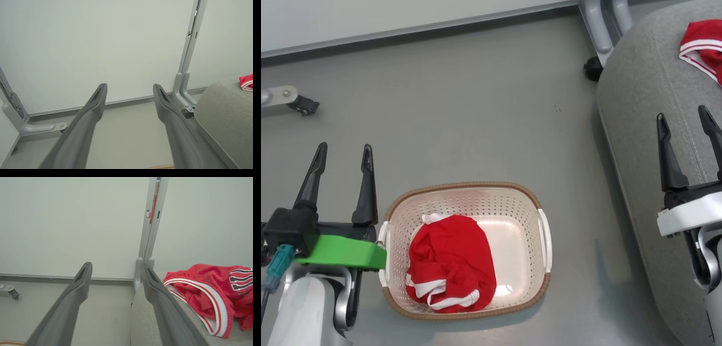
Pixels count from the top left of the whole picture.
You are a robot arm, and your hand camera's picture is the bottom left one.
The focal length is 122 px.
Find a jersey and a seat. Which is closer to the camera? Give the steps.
Jersey: pixel (213, 286), depth: about 23.5 cm
Seat: pixel (144, 321), depth: about 31.4 cm
Comparison: 23.5 < 31.4
Closer: jersey
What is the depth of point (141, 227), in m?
0.64
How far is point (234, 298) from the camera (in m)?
0.23
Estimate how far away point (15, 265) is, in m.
0.75
